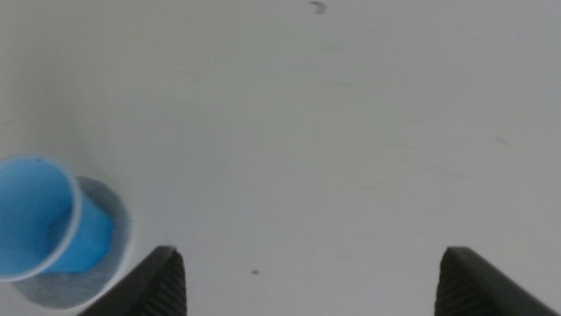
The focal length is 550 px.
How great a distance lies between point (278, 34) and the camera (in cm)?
42.5

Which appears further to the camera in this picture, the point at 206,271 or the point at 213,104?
the point at 213,104

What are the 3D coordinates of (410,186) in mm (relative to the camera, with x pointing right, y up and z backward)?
(89, -19, -378)

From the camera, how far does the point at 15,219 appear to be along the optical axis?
351mm

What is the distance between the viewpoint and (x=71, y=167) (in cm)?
40.3

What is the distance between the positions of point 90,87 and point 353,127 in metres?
0.200

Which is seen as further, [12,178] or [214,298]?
[214,298]

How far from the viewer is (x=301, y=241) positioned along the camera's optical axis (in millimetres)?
374

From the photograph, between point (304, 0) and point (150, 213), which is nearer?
point (150, 213)

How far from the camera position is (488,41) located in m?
0.406

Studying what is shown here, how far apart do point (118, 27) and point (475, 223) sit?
0.299 meters

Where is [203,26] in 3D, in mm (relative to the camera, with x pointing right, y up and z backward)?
(-60, 102, -428)

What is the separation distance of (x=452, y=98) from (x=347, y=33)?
0.304 feet

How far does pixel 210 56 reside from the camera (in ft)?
1.387

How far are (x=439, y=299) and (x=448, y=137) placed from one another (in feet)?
0.934

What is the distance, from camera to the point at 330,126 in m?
0.398

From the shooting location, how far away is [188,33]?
0.425m

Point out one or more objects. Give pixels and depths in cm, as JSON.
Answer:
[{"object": "mottled mat", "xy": [72, 283], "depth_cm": 37.5}, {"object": "cup", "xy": [20, 219], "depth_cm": 35.5}]
